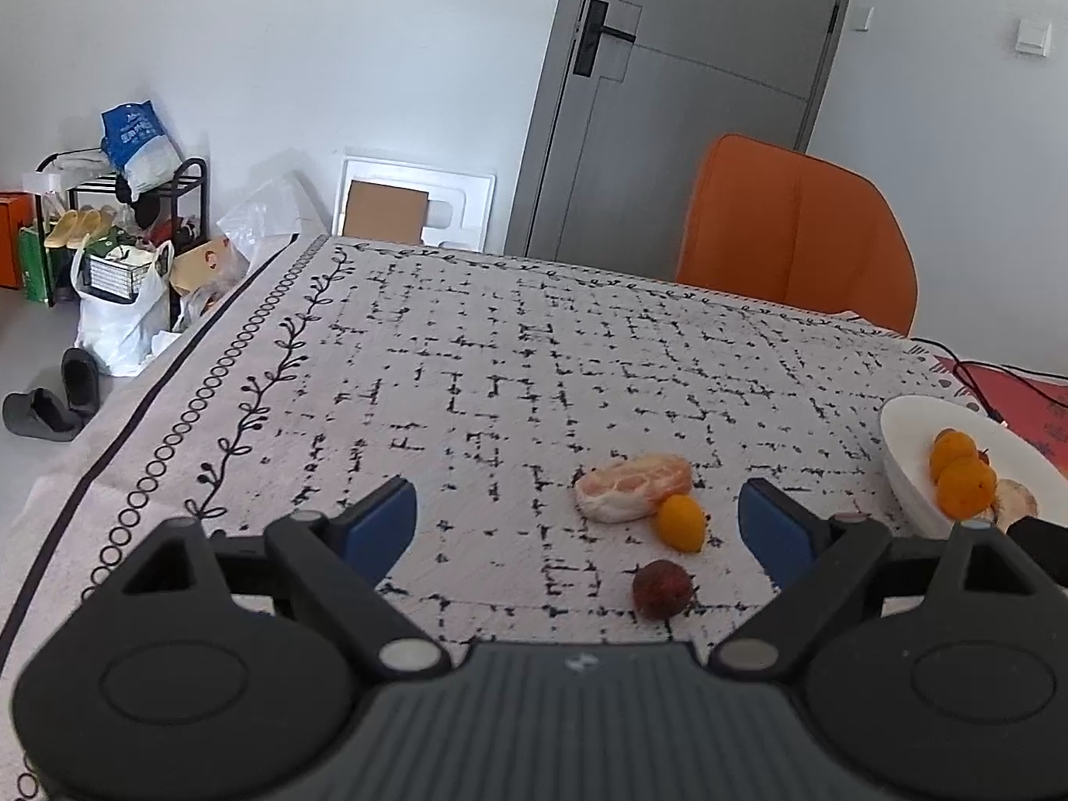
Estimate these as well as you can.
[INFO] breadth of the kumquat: 1.0 in.
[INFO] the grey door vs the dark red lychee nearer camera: The dark red lychee.
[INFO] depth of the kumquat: 10.1 in.
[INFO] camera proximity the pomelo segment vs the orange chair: The pomelo segment.
